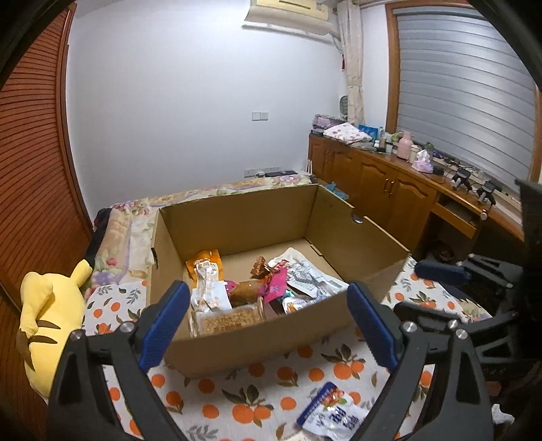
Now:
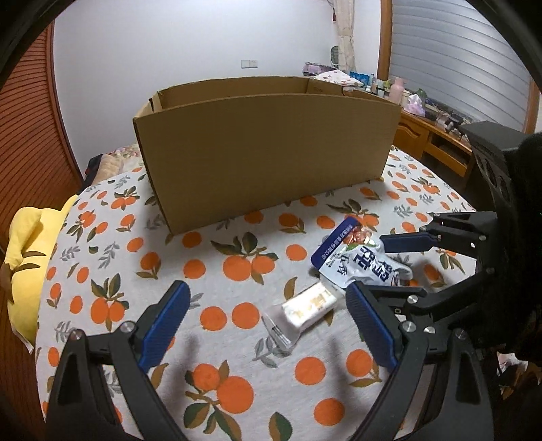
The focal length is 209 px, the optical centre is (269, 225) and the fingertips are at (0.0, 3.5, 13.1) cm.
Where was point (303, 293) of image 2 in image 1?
[291, 436]
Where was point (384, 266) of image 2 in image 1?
[352, 419]
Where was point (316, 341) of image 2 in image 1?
out of view
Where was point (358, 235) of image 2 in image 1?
[333, 397]
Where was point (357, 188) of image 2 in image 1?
[352, 330]
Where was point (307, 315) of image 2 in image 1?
out of view
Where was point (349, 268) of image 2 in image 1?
[325, 422]
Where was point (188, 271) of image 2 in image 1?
[206, 412]
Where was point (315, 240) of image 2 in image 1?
[305, 392]
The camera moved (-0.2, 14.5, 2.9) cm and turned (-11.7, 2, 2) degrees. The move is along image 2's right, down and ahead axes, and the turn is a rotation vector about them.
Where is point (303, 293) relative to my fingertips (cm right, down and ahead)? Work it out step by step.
Match in image 1: (291, 436)
Lens distortion: too large to triangulate
Depth ≈ 14.3 cm
Right of the camera ≈ 2.5 cm
Down from the camera ≈ 4.9 cm
Offset = (right, down, depth) − fingertips = (2.5, 4.9, 14.3) − (0.0, 3.5, 13.1) = (2.5, 1.4, 1.2) cm
Would the fingertips close on that exact spot? maybe
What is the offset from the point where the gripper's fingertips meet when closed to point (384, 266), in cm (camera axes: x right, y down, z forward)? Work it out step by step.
Match in image 1: (352, 419)
Lens distortion: too large to triangulate
Depth ≈ 15.2 cm
Right of the camera ≈ 9.6 cm
Down from the camera ≈ 3.4 cm
Offset = (right, down, depth) − fingertips = (9.6, 3.4, 15.2) − (0.0, 3.5, 13.1) = (9.6, -0.1, 2.1) cm
Would the fingertips close on that exact spot? no
